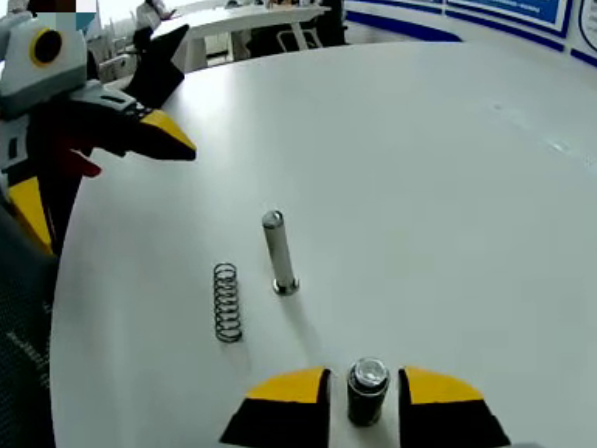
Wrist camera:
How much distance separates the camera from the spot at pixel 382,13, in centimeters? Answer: 302.4 cm
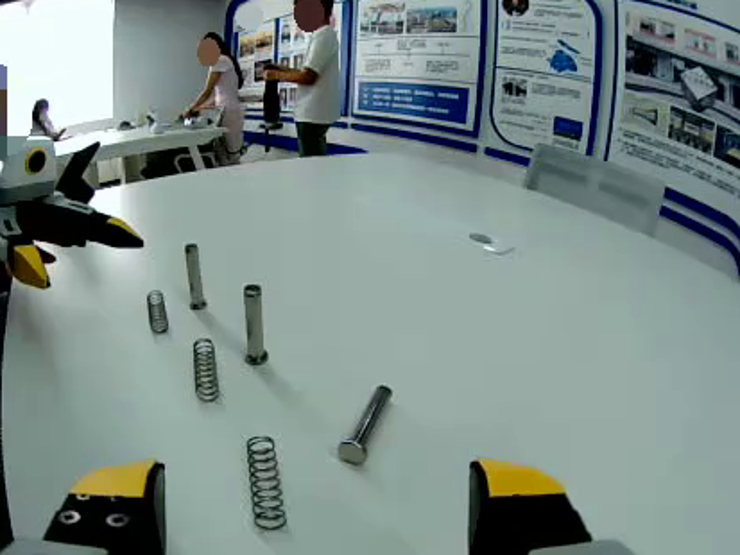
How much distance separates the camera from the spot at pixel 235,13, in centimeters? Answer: 368.5 cm
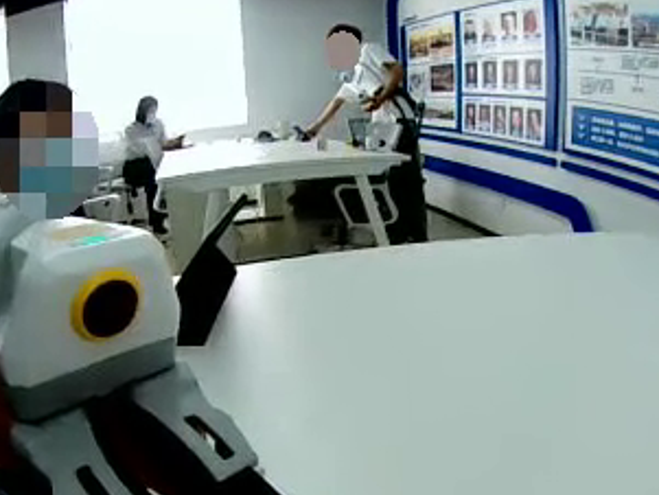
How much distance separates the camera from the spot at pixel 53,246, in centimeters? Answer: 13.2 cm
